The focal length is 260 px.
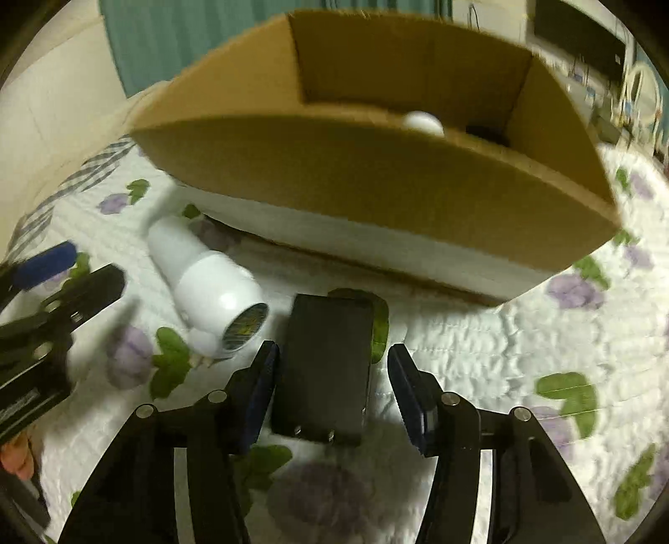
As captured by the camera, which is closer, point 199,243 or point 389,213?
point 389,213

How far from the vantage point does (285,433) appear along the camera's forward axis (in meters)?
0.090

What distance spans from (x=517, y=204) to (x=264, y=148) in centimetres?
8.3

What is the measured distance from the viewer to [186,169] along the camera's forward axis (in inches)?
4.04

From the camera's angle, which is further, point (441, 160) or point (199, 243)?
point (199, 243)

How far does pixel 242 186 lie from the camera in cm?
10.3

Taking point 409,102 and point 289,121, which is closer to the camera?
point 289,121

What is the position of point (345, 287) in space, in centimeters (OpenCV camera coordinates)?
(0.7, 0.4, 15.0)

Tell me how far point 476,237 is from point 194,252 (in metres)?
0.139

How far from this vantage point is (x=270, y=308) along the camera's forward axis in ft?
0.474

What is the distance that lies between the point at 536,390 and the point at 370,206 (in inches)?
4.86

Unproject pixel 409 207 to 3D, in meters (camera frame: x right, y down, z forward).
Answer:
(0.026, -0.025, 0.082)

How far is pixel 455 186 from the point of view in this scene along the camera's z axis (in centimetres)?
6.6

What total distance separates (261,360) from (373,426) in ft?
0.205

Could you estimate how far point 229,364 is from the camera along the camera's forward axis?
0.128 metres

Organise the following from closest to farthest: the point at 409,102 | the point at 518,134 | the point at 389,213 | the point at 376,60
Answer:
the point at 389,213, the point at 518,134, the point at 376,60, the point at 409,102

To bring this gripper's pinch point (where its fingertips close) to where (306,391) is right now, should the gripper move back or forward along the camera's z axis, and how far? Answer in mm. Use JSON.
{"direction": "back", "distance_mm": 32}

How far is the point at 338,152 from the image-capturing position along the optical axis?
0.232 ft

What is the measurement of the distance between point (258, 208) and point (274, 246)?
5.1cm

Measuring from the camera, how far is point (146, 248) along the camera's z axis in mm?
164

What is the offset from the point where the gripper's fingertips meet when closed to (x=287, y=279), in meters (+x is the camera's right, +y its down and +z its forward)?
(-0.029, -0.037, 0.025)

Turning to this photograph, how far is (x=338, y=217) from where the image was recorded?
103 millimetres

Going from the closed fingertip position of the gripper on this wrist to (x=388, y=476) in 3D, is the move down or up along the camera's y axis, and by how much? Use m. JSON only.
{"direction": "down", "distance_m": 0.053}

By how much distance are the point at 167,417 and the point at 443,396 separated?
0.094m

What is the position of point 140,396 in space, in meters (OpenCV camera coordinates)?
(-0.116, 0.069, 0.111)

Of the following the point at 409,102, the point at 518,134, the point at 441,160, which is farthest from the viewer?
the point at 409,102

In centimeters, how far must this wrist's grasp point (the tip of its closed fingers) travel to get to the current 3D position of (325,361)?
2.7
